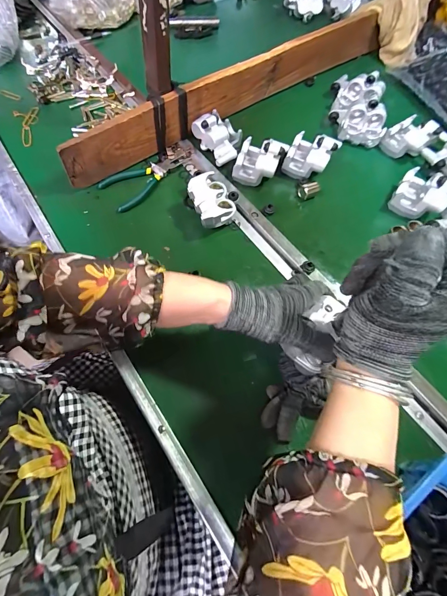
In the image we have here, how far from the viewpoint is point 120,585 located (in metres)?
0.196

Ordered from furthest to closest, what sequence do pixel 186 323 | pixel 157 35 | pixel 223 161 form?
pixel 223 161
pixel 157 35
pixel 186 323

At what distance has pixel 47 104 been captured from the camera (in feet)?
1.791

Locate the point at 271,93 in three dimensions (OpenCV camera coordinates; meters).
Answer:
(0.094, -0.427, 0.608)

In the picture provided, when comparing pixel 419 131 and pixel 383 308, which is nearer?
pixel 383 308

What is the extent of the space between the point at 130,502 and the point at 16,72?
83.1 centimetres

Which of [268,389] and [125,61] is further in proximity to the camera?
[125,61]

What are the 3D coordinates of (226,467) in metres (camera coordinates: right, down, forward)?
(-0.003, 0.186, 0.376)

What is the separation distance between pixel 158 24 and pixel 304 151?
31.8 centimetres

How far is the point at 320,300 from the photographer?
0.362 meters

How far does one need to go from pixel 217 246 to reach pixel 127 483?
1.067 feet

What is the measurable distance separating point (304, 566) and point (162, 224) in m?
0.413

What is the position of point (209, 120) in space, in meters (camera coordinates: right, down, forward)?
(-0.028, -0.299, 0.481)

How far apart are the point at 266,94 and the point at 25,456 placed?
27.16 inches

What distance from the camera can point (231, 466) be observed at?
0.376 meters

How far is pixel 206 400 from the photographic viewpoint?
15.87 inches

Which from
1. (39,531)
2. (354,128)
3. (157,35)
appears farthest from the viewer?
(354,128)

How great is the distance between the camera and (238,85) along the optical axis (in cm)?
52.6

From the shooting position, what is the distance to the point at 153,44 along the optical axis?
39.1 cm

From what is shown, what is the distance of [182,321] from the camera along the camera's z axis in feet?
1.059

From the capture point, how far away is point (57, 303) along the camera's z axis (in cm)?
27.7

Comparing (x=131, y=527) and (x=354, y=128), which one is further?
(x=354, y=128)

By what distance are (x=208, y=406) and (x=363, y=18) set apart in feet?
2.606
